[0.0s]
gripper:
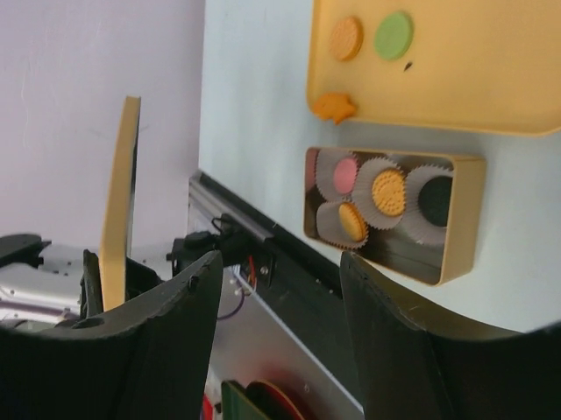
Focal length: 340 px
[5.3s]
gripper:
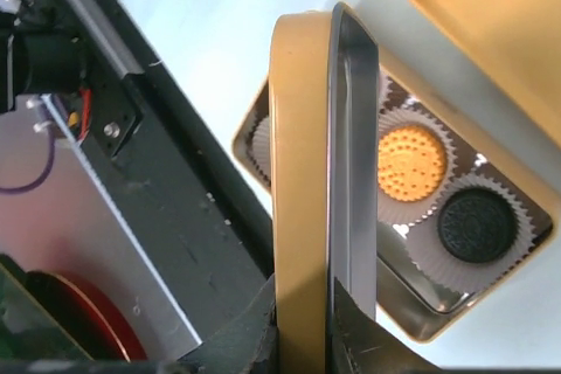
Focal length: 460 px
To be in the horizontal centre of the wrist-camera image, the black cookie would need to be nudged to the left.
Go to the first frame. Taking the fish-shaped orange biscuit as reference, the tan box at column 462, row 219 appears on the right side in the photo.
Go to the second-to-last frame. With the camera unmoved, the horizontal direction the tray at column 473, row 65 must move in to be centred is left.
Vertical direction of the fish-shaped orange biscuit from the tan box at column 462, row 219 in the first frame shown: up
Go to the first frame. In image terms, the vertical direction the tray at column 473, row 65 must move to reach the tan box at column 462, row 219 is down.
